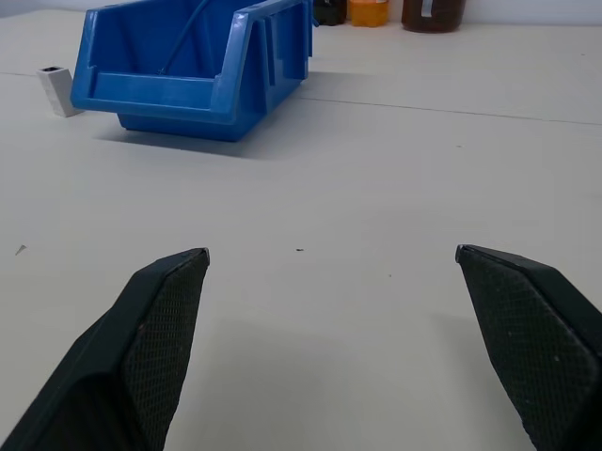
Which object has the greater depth, the spot at pixel x=280, y=354 or the spot at pixel x=292, y=122?
the spot at pixel x=292, y=122
Find the real distance, not the image one, between the spot at pixel x=124, y=303 and the spot at pixel x=203, y=268. Give it in metres.
approx. 0.031 m
Kindly provide the distance between the spot at pixel x=513, y=321 and the spot at pixel x=280, y=354. Give it in metres.
approx. 0.068 m
From where this photo was taken, how far away is the spot at pixel x=124, y=303, in metres?
approx. 0.069 m
